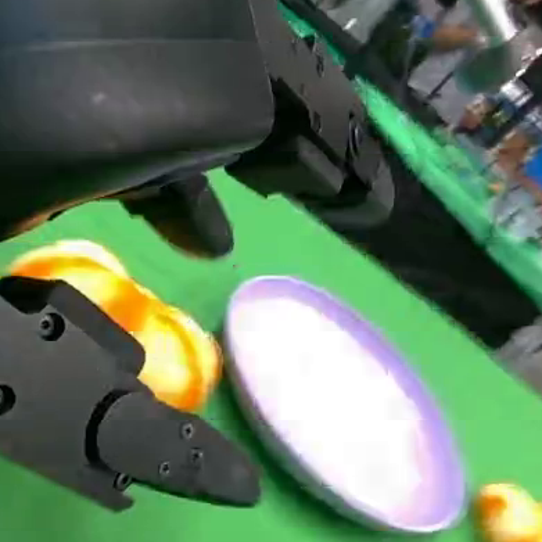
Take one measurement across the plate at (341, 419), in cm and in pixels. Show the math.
True size ≈ 19.0 cm
Edge pixels: (237, 288), (443, 528)
Size in pixels = √((443 - 237)² + (528 - 288)²) = 316 px
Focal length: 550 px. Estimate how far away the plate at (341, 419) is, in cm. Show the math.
Distance = focal length × true size / size in pixels = 550 × 19.0 / 316 = 33.1 cm
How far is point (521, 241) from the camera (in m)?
1.067
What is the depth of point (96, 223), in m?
0.345
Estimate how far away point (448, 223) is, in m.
1.112
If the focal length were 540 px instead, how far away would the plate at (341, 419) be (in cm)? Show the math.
Distance = focal length × true size / size in pixels = 540 × 19.0 / 316 = 32.5 cm
